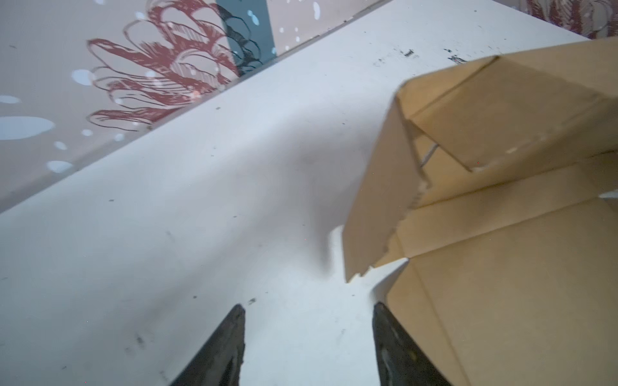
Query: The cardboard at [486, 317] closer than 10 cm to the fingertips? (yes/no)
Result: No.
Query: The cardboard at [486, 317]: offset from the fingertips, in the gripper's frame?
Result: Right by 16.6 cm / down by 10.3 cm / forward by 6.7 cm.
